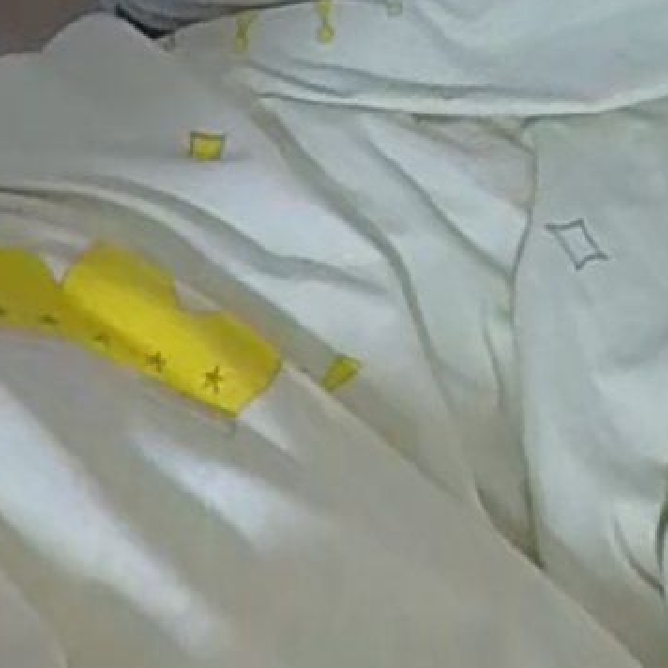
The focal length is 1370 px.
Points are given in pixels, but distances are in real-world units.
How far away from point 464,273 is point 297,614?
249mm

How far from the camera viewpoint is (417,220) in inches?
23.82

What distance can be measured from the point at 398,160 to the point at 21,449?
0.945 feet

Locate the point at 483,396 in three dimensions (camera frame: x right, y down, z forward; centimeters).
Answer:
(6.0, 2.5, 56.3)

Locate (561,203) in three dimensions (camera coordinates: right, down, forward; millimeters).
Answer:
(104, -60, 625)

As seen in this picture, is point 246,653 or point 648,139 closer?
point 246,653

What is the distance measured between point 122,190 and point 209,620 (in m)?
0.246

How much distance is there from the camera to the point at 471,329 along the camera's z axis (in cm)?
58.3

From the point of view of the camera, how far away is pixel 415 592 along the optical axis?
1.344 feet

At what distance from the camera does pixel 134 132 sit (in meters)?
0.601

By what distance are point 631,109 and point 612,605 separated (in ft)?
0.813

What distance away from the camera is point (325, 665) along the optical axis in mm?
372

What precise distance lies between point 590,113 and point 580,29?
0.049m

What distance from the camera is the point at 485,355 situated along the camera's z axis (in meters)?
0.579

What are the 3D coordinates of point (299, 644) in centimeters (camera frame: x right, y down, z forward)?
(-0.9, 8.1, 37.3)

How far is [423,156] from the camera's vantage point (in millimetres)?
627

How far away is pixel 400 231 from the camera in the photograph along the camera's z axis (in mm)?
596

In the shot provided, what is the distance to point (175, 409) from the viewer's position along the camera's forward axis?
1.456 ft

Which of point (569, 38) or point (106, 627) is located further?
point (569, 38)

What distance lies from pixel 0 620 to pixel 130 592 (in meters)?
0.033
